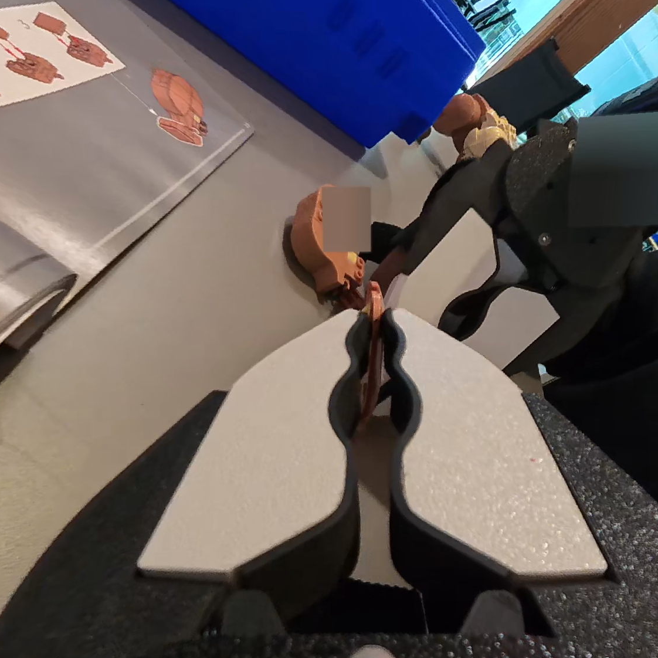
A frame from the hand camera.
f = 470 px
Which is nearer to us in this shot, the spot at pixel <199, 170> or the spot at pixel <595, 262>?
spot at pixel <595, 262>
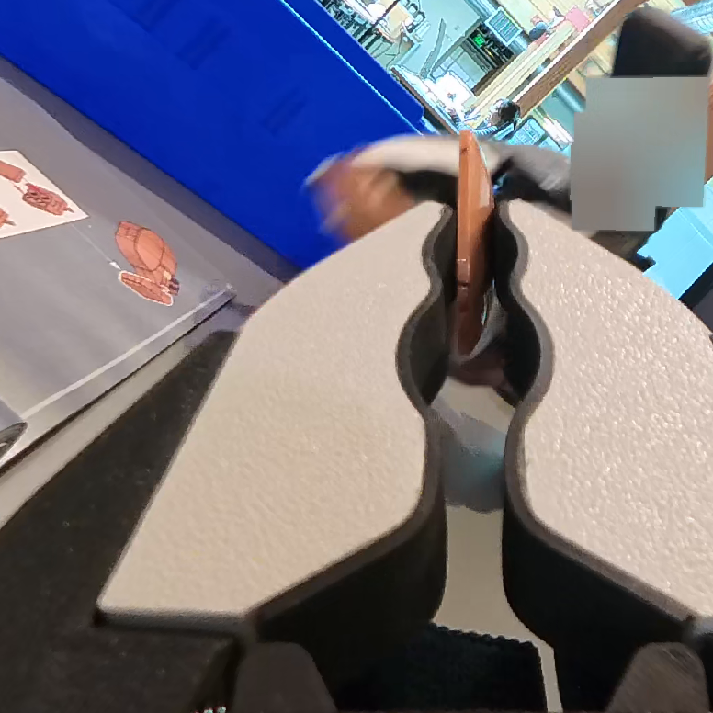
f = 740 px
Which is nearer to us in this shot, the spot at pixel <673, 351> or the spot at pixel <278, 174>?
spot at pixel <673, 351>
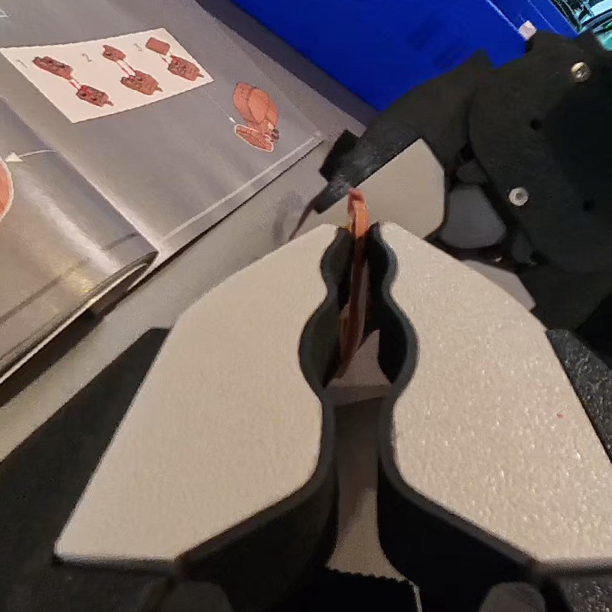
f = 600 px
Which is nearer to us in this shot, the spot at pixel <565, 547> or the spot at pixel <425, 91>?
spot at pixel <565, 547>
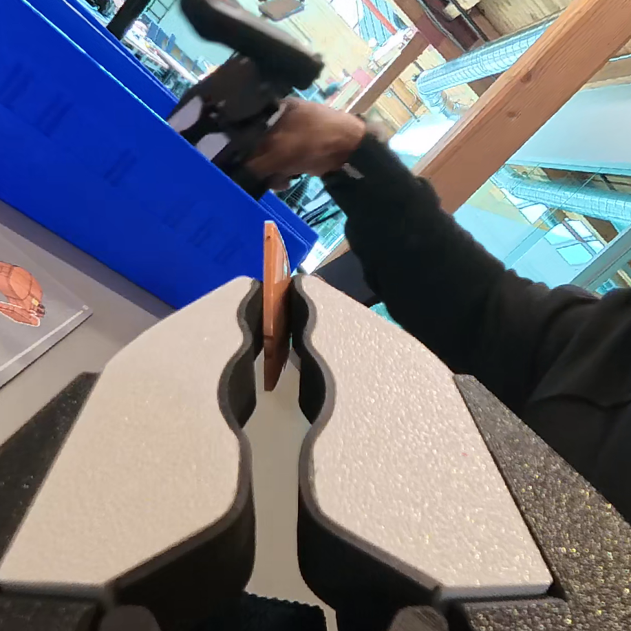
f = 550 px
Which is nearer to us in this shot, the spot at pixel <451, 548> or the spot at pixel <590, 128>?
spot at pixel <451, 548>
